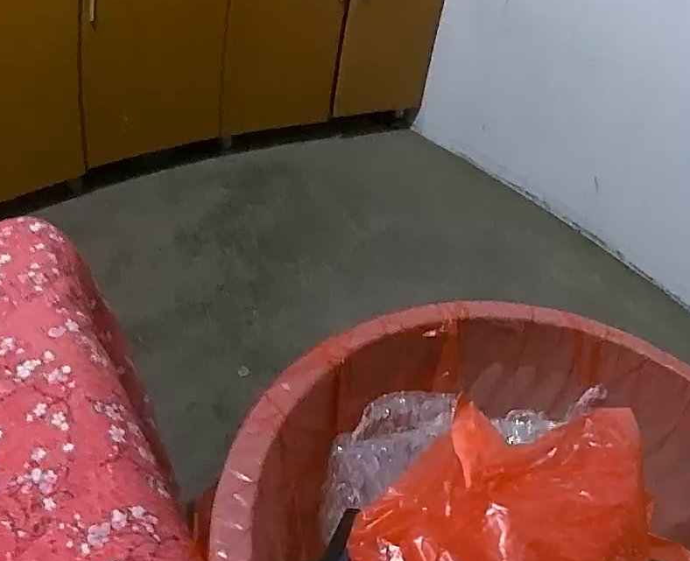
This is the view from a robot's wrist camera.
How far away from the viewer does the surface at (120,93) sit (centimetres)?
131.6 centimetres
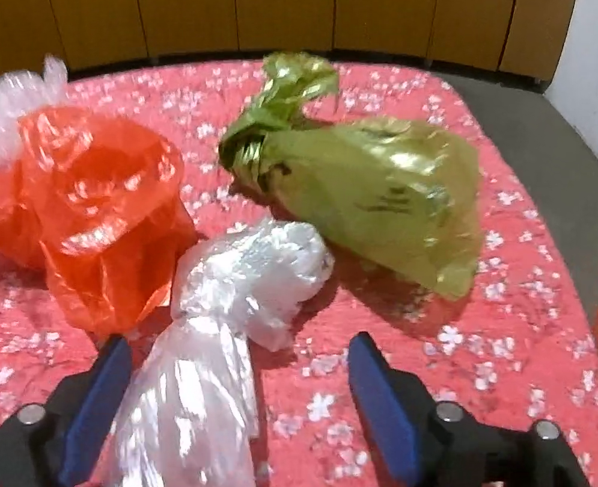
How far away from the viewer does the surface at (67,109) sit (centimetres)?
11.1 centimetres
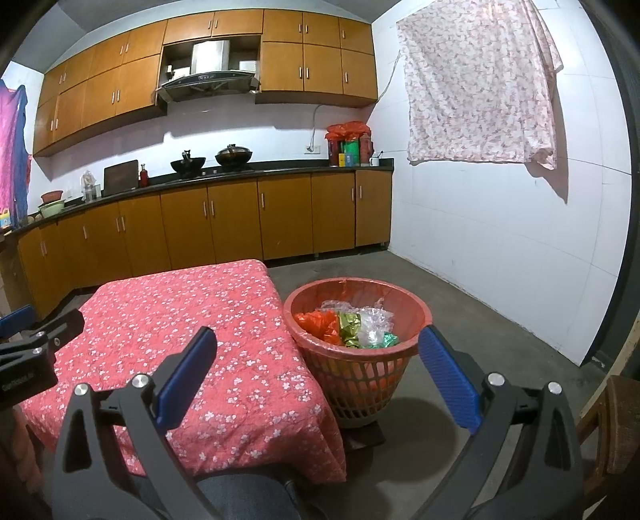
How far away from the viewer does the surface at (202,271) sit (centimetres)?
62.3 centimetres
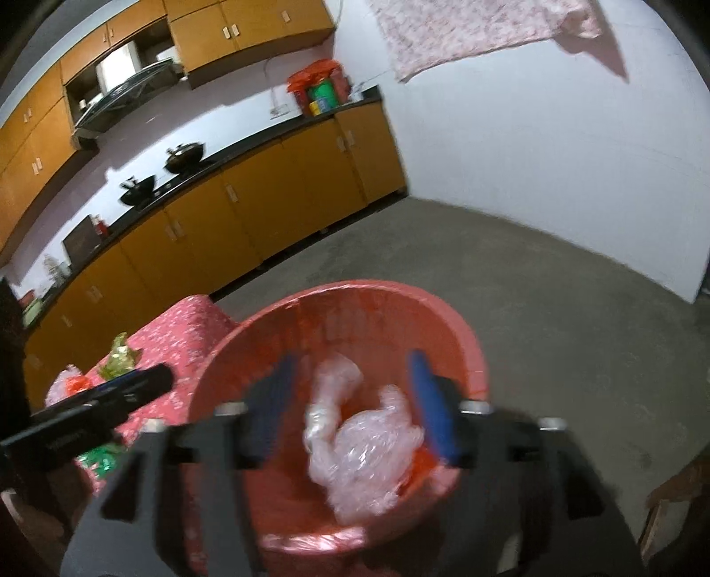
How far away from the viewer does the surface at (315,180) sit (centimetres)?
155.1 centimetres
